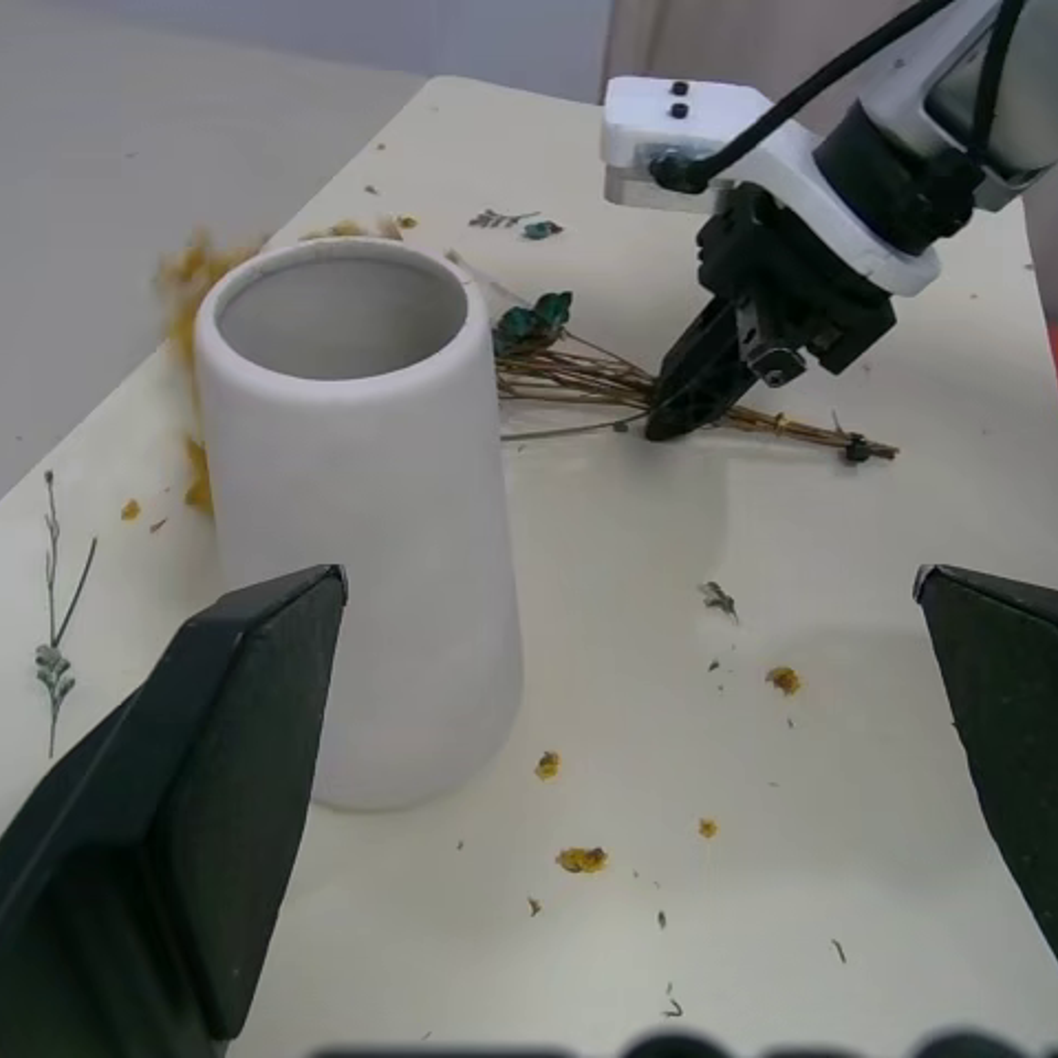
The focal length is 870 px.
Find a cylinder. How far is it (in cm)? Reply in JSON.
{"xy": [404, 508], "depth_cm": 17.2}
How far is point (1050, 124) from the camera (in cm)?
24.4
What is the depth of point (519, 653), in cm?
24.6
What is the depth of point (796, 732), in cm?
26.6
